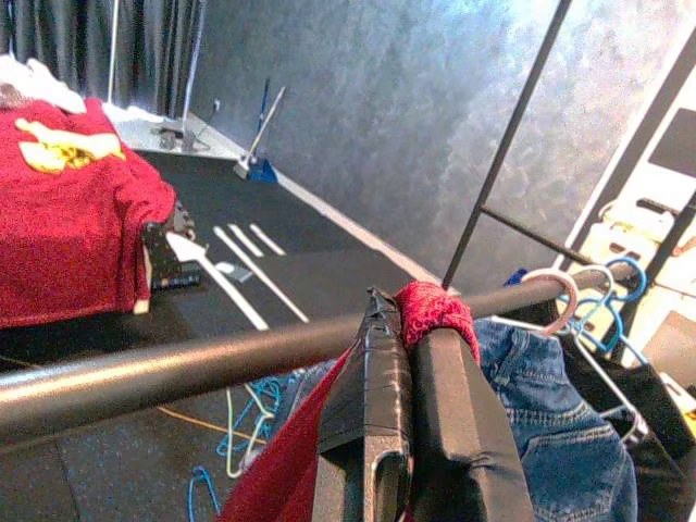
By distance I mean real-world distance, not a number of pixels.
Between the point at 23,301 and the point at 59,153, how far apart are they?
1.332 ft

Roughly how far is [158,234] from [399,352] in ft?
3.691

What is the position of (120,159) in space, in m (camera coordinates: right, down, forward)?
(-0.644, -0.289, 1.232)

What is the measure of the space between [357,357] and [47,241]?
1.170m

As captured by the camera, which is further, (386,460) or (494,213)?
(494,213)

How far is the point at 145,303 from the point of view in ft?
4.602

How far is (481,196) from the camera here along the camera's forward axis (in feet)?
2.917

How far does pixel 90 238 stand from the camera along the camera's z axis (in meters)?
1.073

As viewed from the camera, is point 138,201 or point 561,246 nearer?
point 561,246

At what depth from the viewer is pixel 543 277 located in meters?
0.321

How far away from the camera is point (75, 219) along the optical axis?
1072mm

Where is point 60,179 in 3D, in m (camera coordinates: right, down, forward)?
(-0.725, -0.206, 1.101)

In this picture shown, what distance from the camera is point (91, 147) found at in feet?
3.954

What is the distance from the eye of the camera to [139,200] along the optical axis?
1148 millimetres

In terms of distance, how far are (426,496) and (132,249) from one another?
1188 mm

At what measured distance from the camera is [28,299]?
39.76 inches

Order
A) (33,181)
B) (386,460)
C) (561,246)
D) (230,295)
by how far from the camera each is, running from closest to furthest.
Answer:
(386,460) < (561,246) < (33,181) < (230,295)

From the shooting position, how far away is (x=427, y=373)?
0.072 m

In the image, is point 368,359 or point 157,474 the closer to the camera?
point 368,359

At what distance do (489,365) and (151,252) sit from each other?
0.978 metres

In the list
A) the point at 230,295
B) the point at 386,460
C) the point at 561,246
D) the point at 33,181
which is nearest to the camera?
the point at 386,460

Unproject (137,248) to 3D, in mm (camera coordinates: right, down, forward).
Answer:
(-534, -34, 1107)
